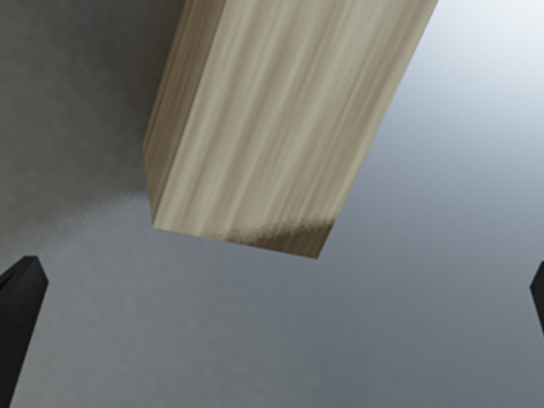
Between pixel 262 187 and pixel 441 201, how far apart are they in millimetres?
106

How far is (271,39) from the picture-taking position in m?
0.105

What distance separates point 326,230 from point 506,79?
101 millimetres

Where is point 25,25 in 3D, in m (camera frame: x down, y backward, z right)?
(-0.046, -0.138, -0.064)

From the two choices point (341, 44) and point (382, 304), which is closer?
point (341, 44)

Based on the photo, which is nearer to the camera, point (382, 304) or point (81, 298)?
point (81, 298)

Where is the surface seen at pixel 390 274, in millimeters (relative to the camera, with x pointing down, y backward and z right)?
(29, -213, 48)

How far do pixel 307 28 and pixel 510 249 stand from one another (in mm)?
162

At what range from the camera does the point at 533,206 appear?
0.215 meters

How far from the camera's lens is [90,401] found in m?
0.203

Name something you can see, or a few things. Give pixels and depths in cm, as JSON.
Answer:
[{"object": "block", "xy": [273, 115], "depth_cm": 11.2}]

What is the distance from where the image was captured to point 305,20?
0.105 meters

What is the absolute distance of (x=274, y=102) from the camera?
0.111 m

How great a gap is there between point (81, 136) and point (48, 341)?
0.254ft

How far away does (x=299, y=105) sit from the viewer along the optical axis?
11.3 centimetres

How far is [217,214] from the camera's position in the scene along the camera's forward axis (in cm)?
12.0

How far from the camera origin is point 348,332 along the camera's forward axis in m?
0.222
